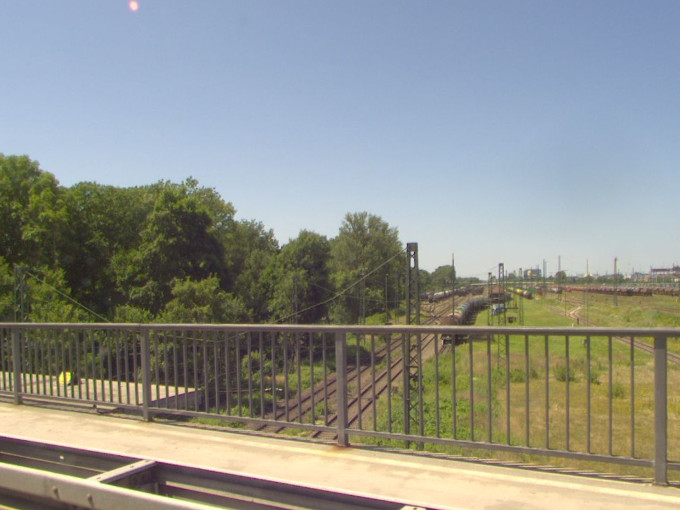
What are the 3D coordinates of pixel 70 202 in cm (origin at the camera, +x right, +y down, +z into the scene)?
(-3104, -585, 7240)

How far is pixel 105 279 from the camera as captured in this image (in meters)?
68.5

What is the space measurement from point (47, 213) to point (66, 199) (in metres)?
9.85

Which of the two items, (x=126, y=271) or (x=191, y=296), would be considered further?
(x=126, y=271)

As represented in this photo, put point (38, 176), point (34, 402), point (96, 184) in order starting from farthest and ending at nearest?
1. point (96, 184)
2. point (38, 176)
3. point (34, 402)

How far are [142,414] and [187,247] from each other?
6935cm

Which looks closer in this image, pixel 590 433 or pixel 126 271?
pixel 590 433

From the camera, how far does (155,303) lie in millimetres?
66351

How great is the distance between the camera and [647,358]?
266 feet

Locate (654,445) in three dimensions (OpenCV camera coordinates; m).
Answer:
(18.34, 10.73, 37.87)

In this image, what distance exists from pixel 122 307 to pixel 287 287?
21.6 metres

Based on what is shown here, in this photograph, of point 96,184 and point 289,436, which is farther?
point 96,184

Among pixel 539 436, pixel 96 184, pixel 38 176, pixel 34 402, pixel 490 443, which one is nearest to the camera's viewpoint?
pixel 34 402

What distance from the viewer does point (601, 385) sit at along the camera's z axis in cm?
6064

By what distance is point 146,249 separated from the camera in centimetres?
6674

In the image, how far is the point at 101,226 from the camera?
72459 millimetres

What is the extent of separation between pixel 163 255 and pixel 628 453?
48273 mm

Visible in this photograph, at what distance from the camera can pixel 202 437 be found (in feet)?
137

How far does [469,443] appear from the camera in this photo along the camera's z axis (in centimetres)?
3370

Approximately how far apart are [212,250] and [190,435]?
37831mm

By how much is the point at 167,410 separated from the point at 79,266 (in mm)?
71606

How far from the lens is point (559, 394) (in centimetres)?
5636

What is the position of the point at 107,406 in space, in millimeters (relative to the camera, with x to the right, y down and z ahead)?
(-2539, 1576, 6724)
